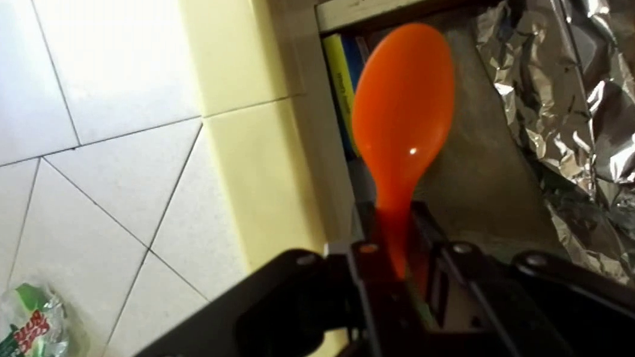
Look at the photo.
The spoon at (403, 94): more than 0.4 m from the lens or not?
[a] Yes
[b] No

[b] No

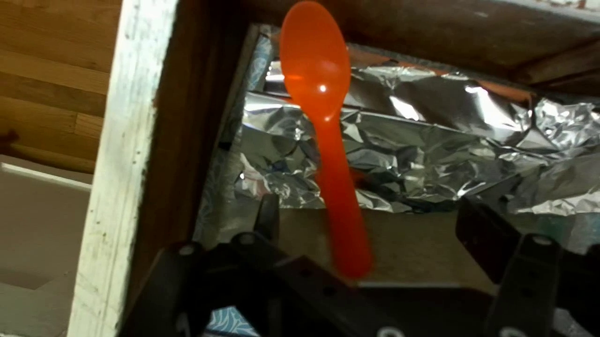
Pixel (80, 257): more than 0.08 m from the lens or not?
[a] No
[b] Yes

[b] Yes

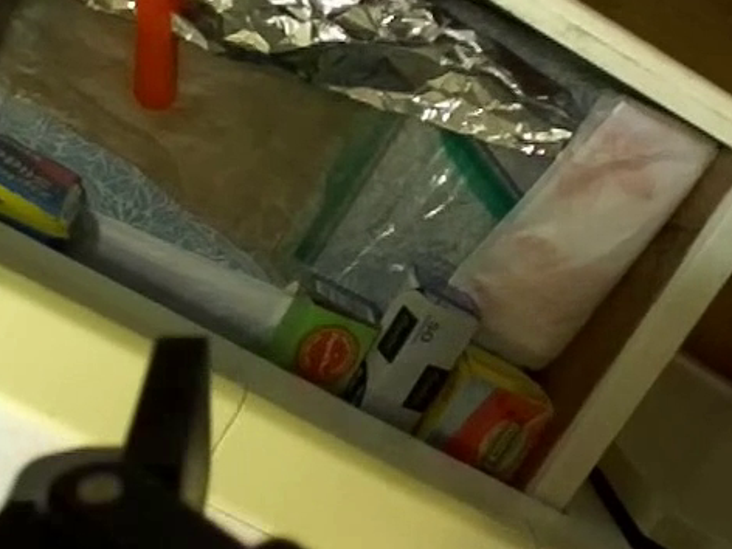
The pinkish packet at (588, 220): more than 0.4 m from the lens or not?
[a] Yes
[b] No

[a] Yes

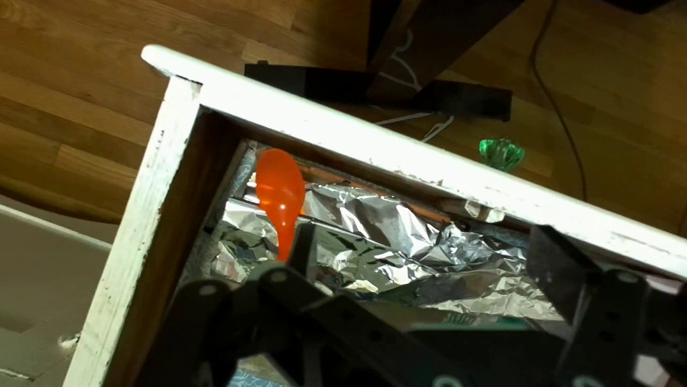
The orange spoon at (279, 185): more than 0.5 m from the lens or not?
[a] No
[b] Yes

[a] No

